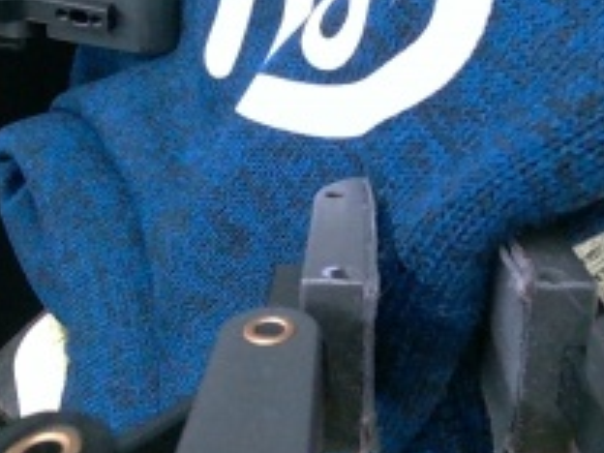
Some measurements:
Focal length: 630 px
> Determine the distance from the spot at x=341, y=239 to the spot at x=541, y=222. (Unit: cm) Reply in plain English.
About 2.7 centimetres apart.
> Which is the closer of the two, the spot at x=541, y=222 or the spot at x=132, y=378? Reply in plain English.
It's the spot at x=541, y=222.
> What is the Euclidean distance between the spot at x=132, y=378 and the spot at x=558, y=294 (cm)? Reply in plain English.
Looks like 11.5 centimetres.
> how far away is the spot at x=341, y=239 from the camera in this shot
(Unit: cm) Reply in plain English.
I'd say 8.2 centimetres.
> dist the spot at x=556, y=1 to the spot at x=439, y=190 (cm)? Reply in plain English.
Around 3.1 centimetres.
> What's the distance from my viewpoint to the spot at x=558, y=294 (cm)? Reply in plain English.
That's 7.1 centimetres.
> Is it the case that the spot at x=135, y=344 is closer to the camera than the spot at x=439, y=190? Write 1 for yes and 0 for no.
0
